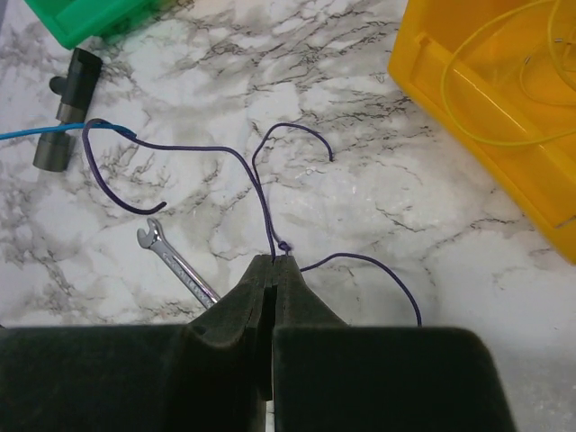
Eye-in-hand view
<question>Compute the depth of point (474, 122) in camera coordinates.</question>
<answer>143 millimetres</answer>
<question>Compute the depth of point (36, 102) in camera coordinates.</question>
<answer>438 millimetres</answer>
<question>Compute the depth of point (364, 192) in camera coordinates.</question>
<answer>205 millimetres</answer>
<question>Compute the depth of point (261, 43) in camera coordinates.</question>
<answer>259 millimetres</answer>
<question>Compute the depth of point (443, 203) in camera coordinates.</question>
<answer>182 millimetres</answer>
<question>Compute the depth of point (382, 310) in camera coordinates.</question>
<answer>191 millimetres</answer>
